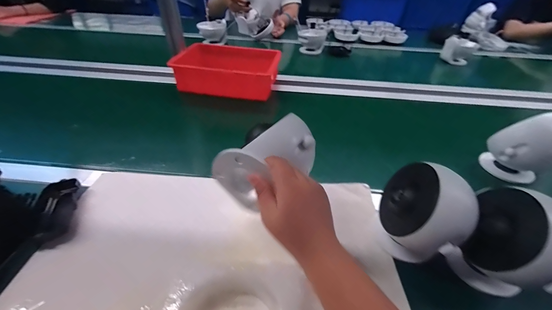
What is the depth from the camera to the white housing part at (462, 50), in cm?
98.1
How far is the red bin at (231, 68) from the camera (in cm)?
77.6
